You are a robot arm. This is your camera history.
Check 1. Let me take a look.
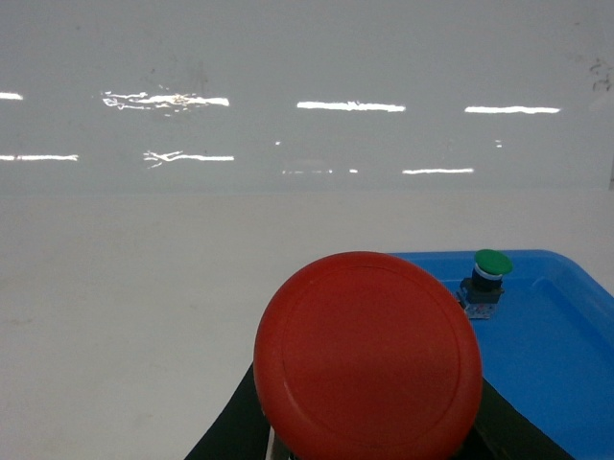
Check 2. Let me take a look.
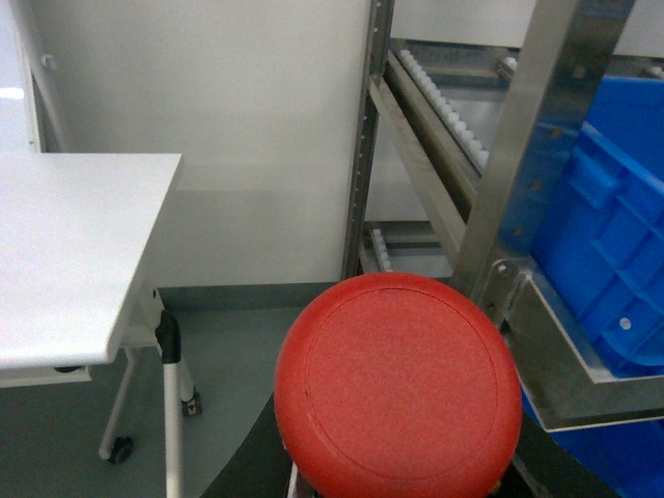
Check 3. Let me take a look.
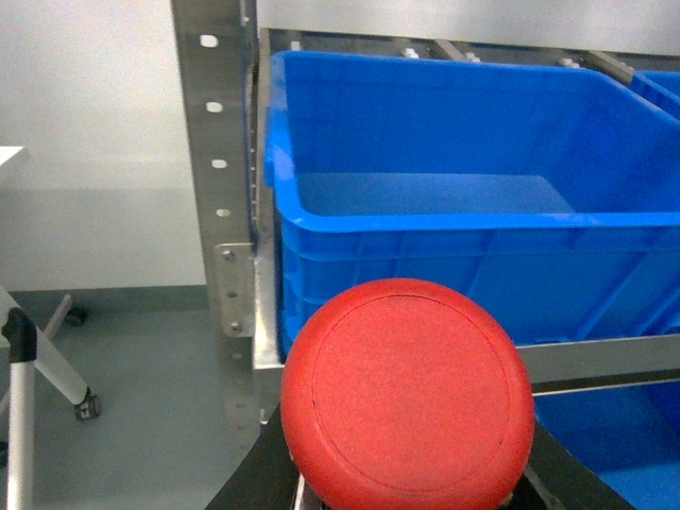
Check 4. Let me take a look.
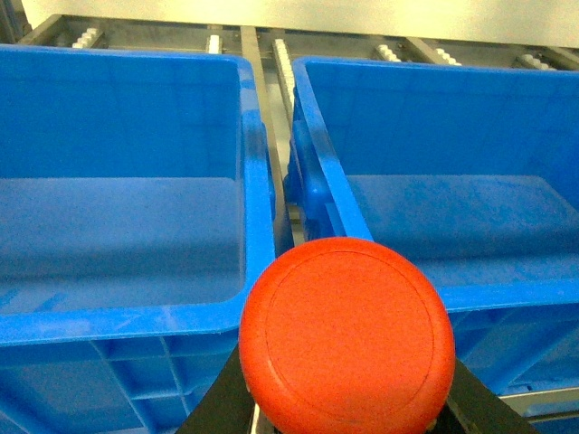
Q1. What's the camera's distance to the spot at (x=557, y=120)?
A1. 49.9 centimetres.

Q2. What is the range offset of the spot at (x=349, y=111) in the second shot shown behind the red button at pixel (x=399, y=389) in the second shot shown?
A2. 104.7 centimetres.

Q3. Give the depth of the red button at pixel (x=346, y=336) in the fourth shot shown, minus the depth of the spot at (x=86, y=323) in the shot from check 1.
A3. -32.9 centimetres.

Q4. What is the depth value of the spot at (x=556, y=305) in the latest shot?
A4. 20.5 centimetres.

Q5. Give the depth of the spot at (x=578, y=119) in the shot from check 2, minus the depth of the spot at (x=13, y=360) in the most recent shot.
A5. 20.4 centimetres.

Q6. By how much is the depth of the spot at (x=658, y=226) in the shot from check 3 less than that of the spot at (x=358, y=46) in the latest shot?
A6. 68.4 centimetres.

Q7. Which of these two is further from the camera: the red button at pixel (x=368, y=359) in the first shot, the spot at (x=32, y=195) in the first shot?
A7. The spot at (x=32, y=195) in the first shot.

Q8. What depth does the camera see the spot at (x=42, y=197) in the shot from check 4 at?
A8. 43.0 centimetres.

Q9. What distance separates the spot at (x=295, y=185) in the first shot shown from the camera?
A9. 64.9 centimetres.

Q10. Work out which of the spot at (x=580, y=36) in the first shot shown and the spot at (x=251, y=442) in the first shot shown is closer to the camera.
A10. The spot at (x=251, y=442) in the first shot shown.

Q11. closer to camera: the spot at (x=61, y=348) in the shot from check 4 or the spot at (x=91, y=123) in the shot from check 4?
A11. The spot at (x=61, y=348) in the shot from check 4.

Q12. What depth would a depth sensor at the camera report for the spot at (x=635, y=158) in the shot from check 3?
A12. 52.2 centimetres.

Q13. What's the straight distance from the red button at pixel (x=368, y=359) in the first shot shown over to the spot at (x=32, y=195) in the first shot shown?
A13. 66.9 centimetres.

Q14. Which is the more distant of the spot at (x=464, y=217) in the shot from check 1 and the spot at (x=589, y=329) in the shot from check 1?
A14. The spot at (x=464, y=217) in the shot from check 1.

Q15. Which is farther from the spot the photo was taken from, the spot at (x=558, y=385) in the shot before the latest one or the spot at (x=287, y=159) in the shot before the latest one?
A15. The spot at (x=558, y=385) in the shot before the latest one.

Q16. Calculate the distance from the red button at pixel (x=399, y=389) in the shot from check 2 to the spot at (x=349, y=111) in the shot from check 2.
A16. 112.7 centimetres.

